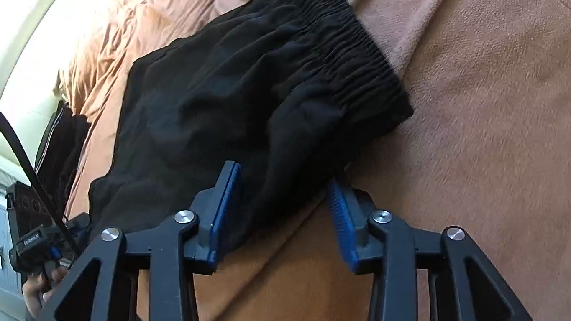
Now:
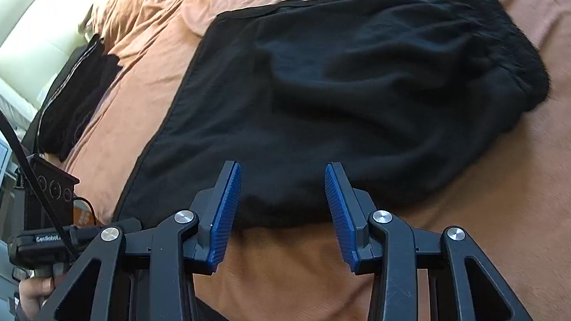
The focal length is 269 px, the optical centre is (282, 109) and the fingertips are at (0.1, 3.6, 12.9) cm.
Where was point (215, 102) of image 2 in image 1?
[145, 144]
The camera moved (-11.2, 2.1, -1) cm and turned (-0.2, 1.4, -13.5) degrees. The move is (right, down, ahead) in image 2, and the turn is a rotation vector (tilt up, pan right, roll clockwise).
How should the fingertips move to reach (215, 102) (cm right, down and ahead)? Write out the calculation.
In image 1: (145, 144)
Lens distortion: too large to triangulate
Estimated depth ≈ 26.6 cm
Right of the camera = (x − centre x) × depth ÷ focal length = (215 − 282) × 26.6 ÷ 269 = -6.6 cm
Down from the camera = (y − centre y) × depth ÷ focal length = (102 − 109) × 26.6 ÷ 269 = -0.7 cm
Offset = (right, down, depth) − fingertips = (-6.6, -0.7, 26.6) − (0.1, 3.6, 12.9) = (-6.7, -4.3, 13.7) cm
If I closed now, would that point be between the fingertips? no
